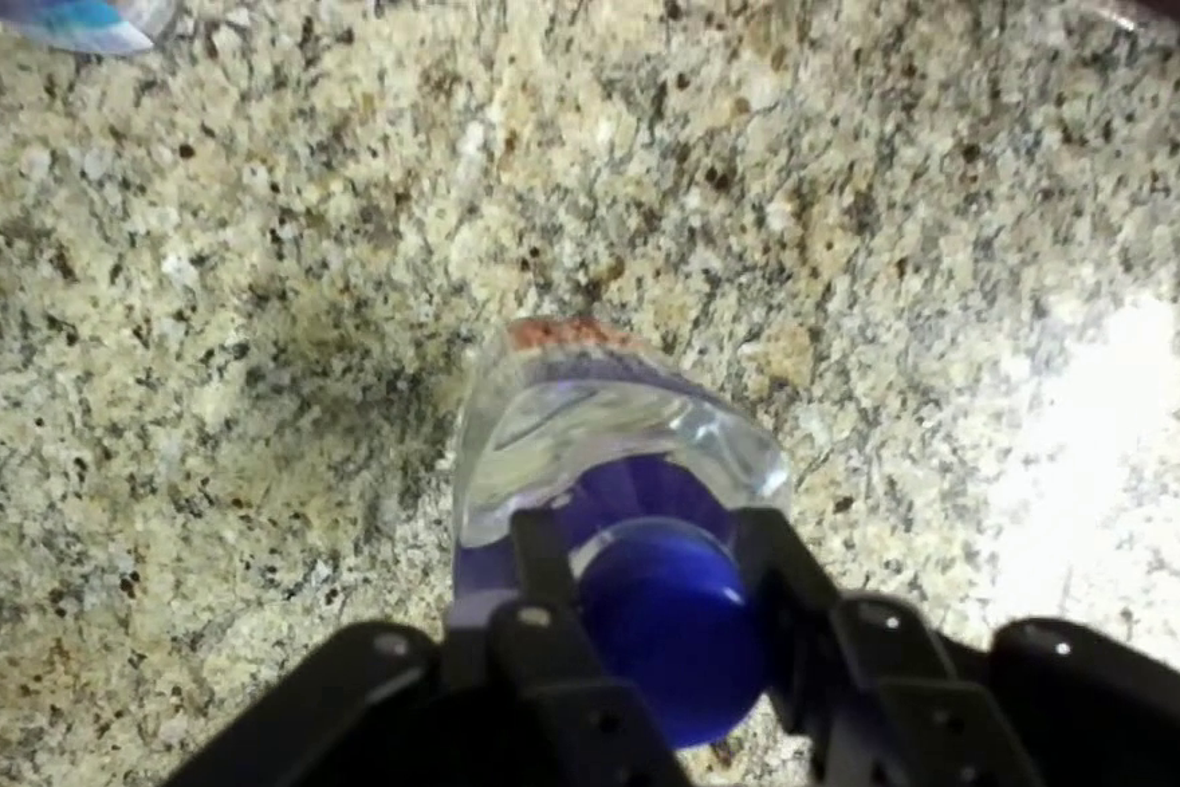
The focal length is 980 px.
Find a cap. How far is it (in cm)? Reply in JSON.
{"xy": [673, 636], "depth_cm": 14.7}
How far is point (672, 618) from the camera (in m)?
0.146
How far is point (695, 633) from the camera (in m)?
0.147
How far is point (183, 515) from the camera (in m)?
0.368
